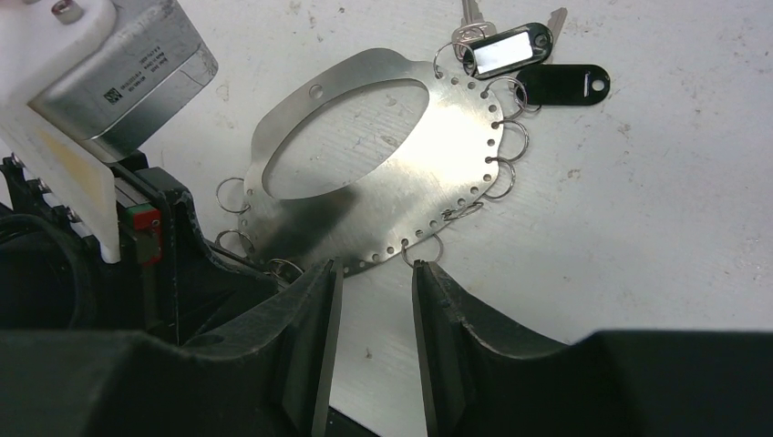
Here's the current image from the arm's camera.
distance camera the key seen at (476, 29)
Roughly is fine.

23 cm

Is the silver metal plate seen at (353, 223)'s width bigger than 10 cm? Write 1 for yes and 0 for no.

1

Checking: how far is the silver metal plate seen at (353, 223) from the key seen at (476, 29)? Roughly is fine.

13 cm

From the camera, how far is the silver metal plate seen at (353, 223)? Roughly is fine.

23 cm

